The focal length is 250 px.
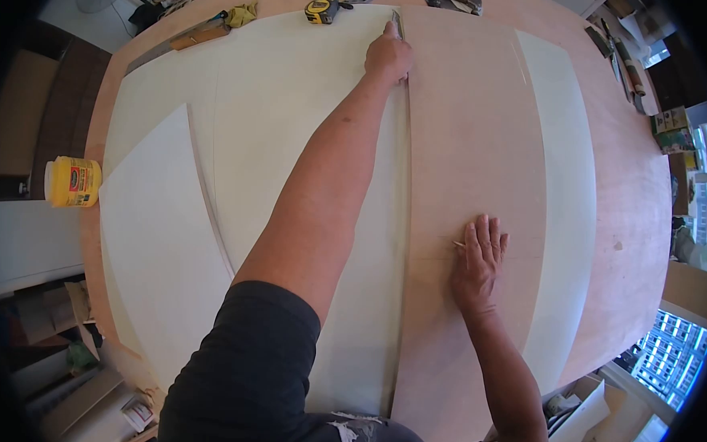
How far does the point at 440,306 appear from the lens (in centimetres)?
40.1

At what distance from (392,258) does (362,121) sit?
0.24 metres

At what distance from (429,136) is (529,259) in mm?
301

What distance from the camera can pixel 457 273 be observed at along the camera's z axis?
373 millimetres

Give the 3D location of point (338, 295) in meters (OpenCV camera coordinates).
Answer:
(-0.026, 0.133, 0.422)

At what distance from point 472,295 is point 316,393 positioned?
0.38 metres

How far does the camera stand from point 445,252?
1.297ft

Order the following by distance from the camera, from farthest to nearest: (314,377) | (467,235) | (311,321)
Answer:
1. (314,377)
2. (467,235)
3. (311,321)

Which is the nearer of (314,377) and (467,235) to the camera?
(467,235)

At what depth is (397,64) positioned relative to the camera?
12.28 inches

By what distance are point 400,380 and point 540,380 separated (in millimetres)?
387

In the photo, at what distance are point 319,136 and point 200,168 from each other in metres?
0.34

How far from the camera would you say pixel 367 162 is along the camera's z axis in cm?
27.0

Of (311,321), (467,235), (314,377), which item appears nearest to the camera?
(311,321)

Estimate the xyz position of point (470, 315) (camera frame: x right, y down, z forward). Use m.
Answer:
(0.191, 0.154, 0.348)

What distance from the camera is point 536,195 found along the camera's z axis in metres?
0.38

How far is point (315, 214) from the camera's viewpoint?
0.22 metres

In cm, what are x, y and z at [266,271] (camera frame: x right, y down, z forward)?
(-6.7, 3.9, 17.9)

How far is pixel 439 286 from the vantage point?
398 mm

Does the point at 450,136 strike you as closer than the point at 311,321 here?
No

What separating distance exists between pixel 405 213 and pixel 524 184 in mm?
240

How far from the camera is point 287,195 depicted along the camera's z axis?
0.759 feet

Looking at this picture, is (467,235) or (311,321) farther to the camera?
(467,235)
